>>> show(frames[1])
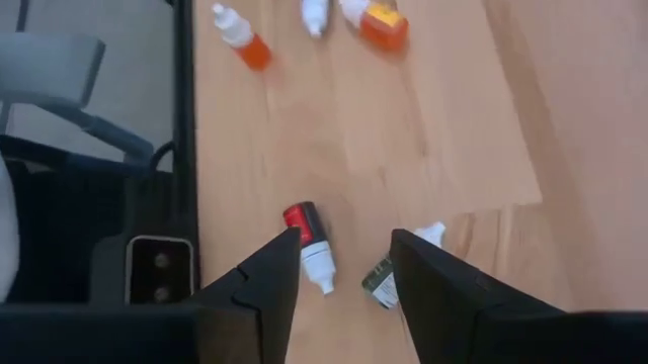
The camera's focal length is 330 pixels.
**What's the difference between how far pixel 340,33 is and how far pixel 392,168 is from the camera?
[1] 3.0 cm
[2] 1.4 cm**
1

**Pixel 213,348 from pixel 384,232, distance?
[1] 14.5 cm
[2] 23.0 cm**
1

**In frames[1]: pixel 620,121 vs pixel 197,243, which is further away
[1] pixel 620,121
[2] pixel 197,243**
2

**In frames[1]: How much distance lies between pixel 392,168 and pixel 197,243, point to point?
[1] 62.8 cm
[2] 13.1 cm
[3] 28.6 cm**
2

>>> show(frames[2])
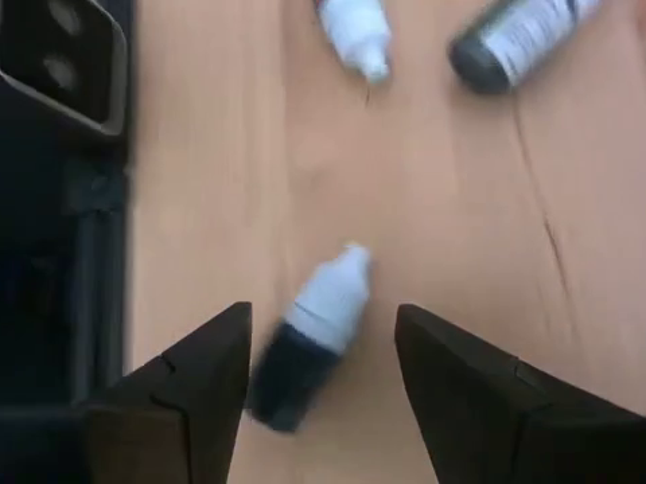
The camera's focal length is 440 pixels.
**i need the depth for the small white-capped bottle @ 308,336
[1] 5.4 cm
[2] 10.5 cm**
2

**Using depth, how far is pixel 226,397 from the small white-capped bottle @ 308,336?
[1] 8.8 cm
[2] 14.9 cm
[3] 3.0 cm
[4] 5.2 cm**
3

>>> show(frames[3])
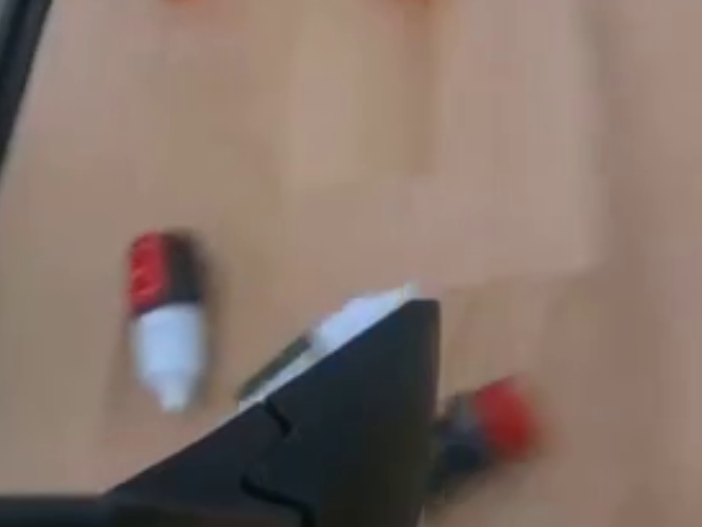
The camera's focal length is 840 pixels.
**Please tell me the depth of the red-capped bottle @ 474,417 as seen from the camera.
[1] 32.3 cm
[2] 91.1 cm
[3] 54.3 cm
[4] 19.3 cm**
4

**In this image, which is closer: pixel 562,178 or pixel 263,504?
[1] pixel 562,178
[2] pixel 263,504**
2

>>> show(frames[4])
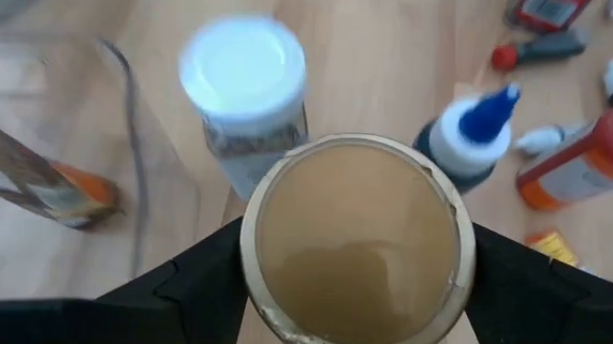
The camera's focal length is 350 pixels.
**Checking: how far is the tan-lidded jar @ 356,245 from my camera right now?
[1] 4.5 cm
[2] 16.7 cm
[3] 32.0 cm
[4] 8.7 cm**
4

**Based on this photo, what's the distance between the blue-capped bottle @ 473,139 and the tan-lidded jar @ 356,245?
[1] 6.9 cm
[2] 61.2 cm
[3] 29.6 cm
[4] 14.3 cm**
1

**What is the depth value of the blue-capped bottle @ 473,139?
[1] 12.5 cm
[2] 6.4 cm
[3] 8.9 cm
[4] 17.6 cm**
1

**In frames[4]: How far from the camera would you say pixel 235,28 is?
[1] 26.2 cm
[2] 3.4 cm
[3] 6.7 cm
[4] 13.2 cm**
4

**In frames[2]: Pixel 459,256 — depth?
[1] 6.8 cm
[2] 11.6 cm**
2

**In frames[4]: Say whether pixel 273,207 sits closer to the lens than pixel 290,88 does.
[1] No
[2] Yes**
2

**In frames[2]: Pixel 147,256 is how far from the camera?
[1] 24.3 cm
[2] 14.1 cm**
2

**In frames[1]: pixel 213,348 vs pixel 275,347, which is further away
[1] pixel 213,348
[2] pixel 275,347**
2

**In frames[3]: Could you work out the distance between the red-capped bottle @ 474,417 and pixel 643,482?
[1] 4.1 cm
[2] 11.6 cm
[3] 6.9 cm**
1

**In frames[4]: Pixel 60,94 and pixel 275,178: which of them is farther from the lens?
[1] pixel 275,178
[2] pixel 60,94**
2

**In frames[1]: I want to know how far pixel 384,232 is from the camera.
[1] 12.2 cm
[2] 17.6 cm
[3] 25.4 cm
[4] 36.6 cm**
2

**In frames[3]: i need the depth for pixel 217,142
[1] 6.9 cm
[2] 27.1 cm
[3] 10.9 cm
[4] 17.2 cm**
2

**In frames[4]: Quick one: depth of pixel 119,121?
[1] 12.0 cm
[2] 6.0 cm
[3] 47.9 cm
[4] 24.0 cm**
4

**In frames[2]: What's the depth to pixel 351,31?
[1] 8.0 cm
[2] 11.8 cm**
2

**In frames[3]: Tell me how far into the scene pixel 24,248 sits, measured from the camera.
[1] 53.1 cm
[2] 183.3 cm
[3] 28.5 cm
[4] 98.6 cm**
3

